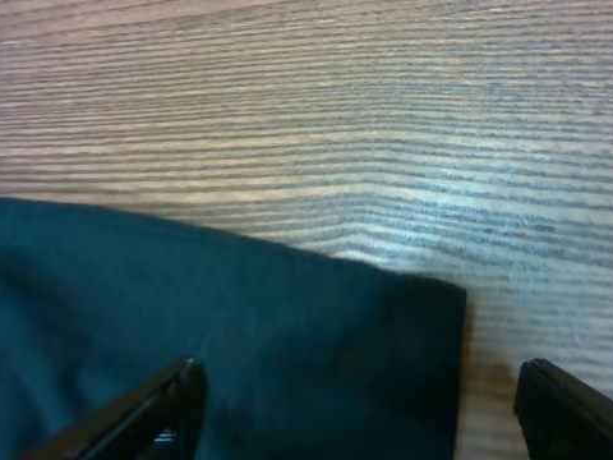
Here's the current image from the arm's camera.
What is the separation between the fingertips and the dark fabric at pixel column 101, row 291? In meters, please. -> Looks like 0.119 meters.
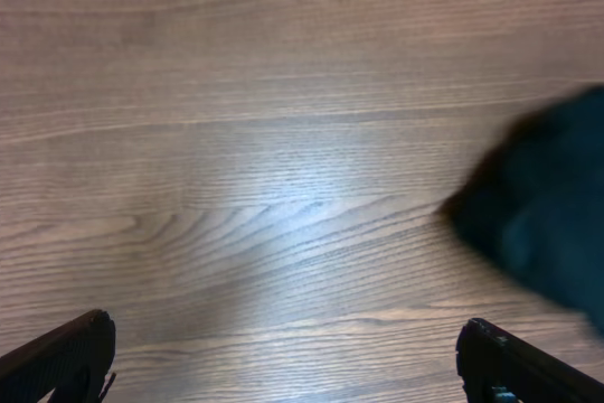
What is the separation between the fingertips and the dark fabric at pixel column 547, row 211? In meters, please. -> Looks like 0.357 meters.
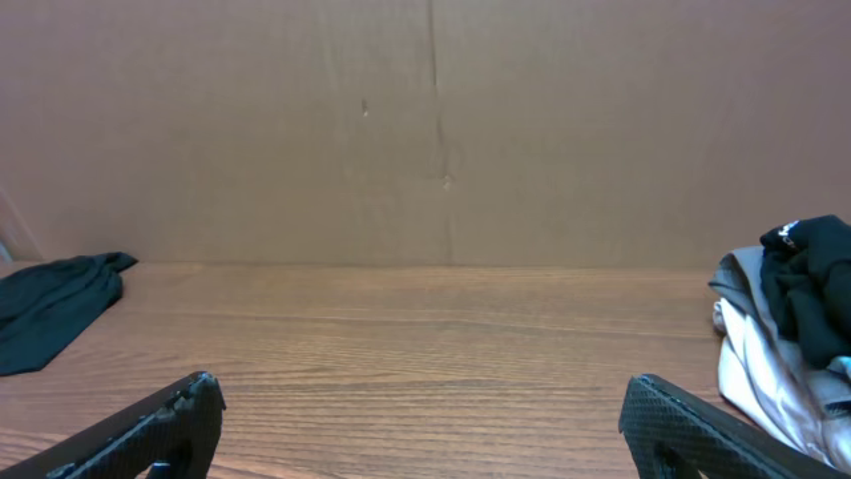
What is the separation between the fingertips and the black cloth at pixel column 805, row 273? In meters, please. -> Looks like 0.373 meters.
